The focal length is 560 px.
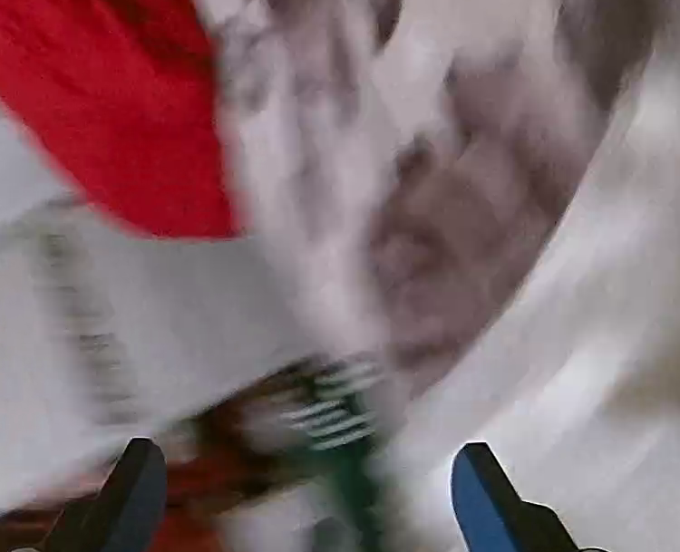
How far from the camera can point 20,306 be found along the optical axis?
1652 millimetres

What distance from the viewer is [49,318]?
1640 millimetres

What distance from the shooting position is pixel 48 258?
1730 mm

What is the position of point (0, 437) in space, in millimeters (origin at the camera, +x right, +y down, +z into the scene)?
(-1057, 496, 1465)

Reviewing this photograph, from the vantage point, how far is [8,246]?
1.733 meters

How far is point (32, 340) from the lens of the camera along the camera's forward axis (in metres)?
1.607

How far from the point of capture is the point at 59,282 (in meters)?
1.693

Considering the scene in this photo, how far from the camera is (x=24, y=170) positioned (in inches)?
59.00

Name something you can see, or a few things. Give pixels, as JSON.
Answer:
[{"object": "red garment", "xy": [95, 52]}]

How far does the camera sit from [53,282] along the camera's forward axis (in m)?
1.693
